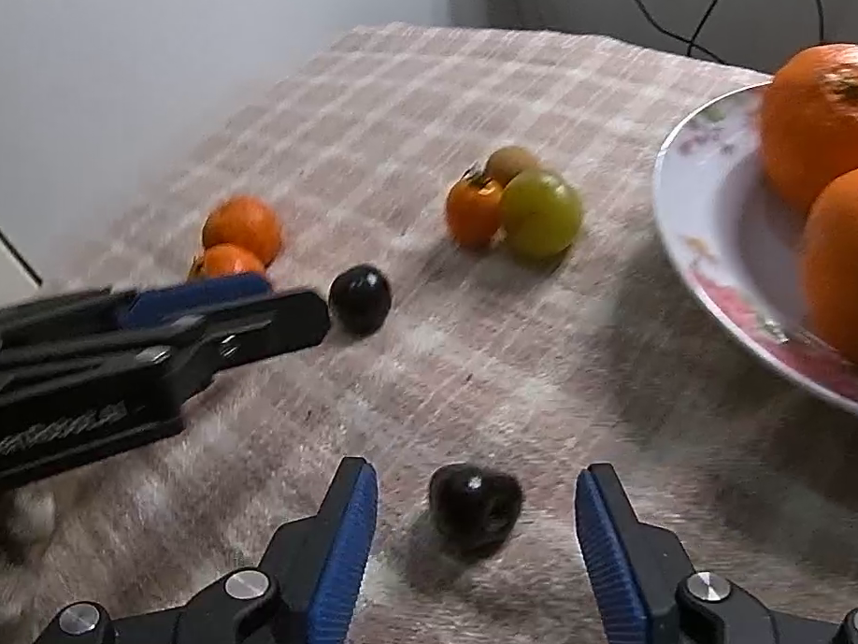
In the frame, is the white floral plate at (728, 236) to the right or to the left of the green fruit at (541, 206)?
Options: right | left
right
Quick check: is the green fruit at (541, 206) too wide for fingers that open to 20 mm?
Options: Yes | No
Yes
